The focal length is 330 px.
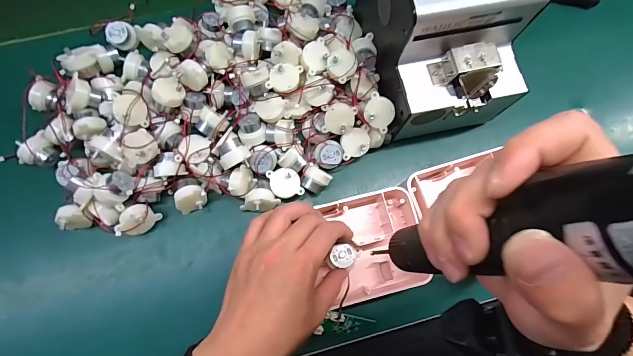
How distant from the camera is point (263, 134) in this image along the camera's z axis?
0.37 metres

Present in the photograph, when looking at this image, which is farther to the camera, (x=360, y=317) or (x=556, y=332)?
(x=360, y=317)

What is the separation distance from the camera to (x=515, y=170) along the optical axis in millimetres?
135

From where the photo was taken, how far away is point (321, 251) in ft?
0.90

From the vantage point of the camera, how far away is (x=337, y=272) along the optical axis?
1.058 ft

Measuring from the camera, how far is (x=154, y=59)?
385 millimetres

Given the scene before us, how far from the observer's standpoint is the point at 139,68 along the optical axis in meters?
0.38

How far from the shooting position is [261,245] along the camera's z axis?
281mm

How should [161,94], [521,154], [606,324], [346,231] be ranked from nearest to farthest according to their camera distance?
[521,154]
[606,324]
[346,231]
[161,94]

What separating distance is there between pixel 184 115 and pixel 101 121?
8.6 cm

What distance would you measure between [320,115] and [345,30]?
0.366ft

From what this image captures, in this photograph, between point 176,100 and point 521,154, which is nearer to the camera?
point 521,154

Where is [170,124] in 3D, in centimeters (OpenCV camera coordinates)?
(-16.1, -5.9, 36.8)

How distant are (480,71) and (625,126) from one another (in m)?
0.25

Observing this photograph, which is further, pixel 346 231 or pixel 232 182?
pixel 232 182

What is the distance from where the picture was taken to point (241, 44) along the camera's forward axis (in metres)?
0.37

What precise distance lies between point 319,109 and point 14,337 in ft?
1.32

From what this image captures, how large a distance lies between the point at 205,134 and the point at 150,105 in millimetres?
67

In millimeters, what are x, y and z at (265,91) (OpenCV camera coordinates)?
(-55, -94, 363)

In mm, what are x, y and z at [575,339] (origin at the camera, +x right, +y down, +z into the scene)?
(143, 89, 185)

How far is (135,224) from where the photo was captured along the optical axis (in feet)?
1.12

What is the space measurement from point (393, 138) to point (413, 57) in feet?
0.29

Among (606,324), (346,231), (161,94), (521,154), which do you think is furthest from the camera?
(161,94)
